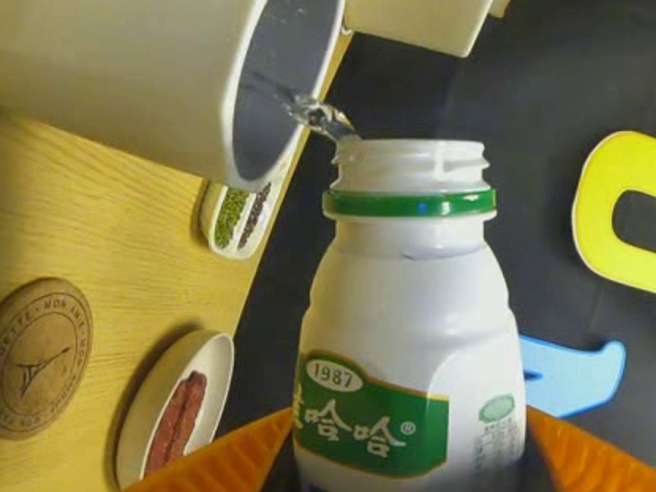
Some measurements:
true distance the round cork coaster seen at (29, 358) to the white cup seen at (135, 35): 15.0 cm
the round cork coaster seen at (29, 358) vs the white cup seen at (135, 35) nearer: the white cup
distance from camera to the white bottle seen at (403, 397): 9.6 cm
